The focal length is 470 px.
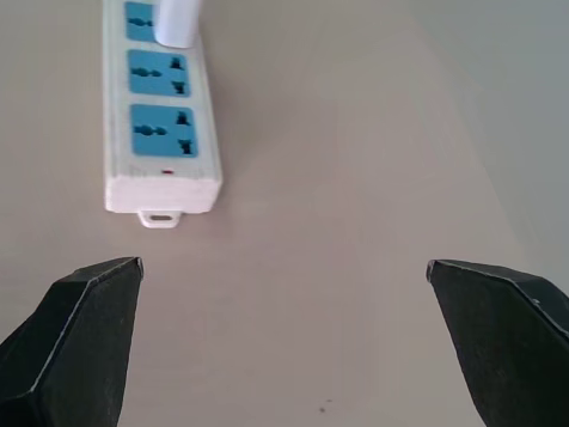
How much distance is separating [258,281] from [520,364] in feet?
0.636

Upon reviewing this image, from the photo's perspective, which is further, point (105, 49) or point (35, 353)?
point (105, 49)

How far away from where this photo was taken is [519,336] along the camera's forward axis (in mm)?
75

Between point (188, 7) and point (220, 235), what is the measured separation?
4.97 inches

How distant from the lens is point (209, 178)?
23.4 centimetres

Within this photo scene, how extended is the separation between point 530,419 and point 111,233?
21.3cm

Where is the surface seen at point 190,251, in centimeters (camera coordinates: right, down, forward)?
(-5.1, 2.1, 25.5)

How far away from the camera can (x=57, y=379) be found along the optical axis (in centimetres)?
5.9

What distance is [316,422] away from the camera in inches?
9.14

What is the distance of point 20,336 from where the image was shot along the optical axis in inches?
2.44

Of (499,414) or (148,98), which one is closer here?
(499,414)

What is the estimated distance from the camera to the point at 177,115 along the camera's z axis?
248 mm

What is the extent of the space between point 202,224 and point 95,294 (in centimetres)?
19.5

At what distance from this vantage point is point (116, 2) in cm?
27.2

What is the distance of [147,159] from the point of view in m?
0.225

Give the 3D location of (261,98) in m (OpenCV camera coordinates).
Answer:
(-0.017, -0.080, 0.332)

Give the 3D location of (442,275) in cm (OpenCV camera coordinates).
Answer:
(3.2, 1.3, 9.9)

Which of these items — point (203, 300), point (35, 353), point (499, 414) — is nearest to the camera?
point (35, 353)

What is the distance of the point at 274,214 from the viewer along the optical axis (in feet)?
0.945

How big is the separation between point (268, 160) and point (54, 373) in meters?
0.255

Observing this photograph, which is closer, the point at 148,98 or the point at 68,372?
the point at 68,372

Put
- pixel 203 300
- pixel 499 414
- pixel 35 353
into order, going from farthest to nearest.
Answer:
pixel 203 300
pixel 499 414
pixel 35 353

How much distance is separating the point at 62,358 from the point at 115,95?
0.669 ft
